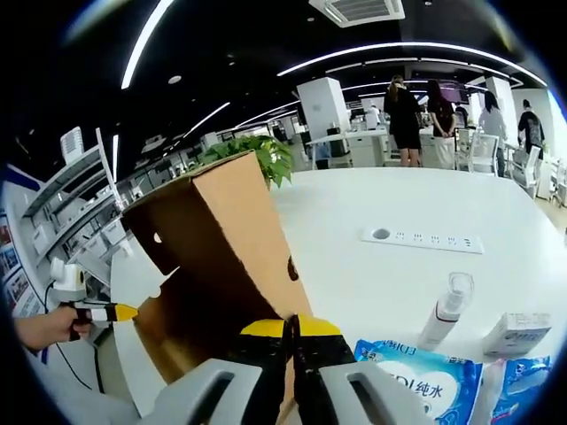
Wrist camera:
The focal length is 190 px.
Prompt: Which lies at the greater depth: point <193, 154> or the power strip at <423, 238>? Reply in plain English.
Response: Point <193, 154>, it's more distant.

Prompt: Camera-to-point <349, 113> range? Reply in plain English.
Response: Somewhere near 5.14 meters.

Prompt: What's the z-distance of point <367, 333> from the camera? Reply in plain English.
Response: 0.21 meters.

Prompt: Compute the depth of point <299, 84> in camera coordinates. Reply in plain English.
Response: Close to 4.42 meters.

